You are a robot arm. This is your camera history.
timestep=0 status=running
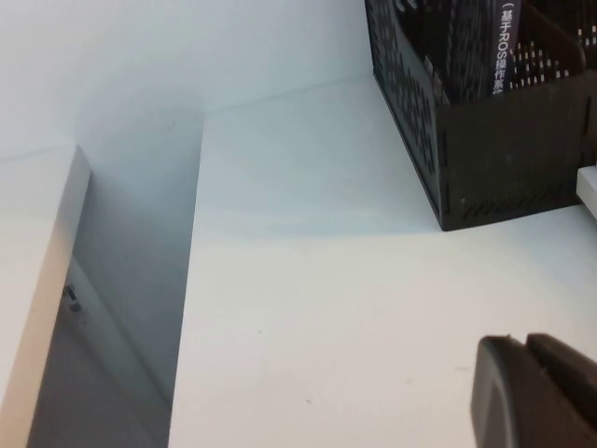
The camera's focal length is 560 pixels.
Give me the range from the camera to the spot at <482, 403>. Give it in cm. about 10.6 cm
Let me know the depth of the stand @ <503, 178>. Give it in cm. about 33.3 cm
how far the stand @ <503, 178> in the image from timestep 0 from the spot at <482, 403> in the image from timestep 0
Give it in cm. about 25.1 cm
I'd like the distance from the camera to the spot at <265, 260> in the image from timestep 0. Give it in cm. about 37.3 cm
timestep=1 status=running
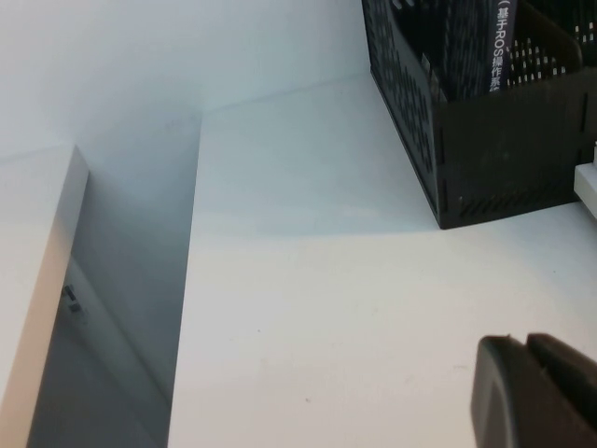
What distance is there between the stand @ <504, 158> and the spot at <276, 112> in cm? about 25.8 cm
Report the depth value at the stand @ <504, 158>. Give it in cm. about 32.4 cm
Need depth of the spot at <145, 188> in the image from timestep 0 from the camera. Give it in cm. about 61.4 cm
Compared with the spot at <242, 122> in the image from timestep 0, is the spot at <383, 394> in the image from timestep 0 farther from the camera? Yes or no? no
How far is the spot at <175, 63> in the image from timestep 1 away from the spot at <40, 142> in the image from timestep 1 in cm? about 16.1 cm
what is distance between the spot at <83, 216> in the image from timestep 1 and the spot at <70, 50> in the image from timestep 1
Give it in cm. about 18.6 cm
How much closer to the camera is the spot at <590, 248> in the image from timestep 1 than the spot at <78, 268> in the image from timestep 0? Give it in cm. 32.4 cm
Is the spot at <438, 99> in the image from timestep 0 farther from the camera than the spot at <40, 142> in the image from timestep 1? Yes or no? no
